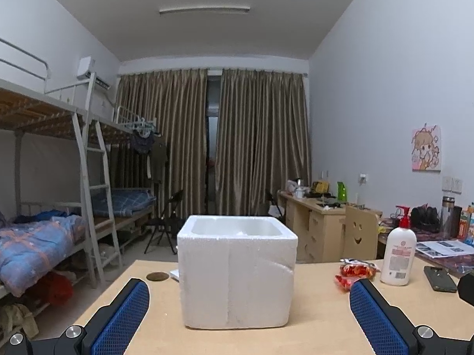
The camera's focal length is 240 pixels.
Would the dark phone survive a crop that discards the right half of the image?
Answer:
no
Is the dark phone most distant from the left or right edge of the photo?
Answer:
left
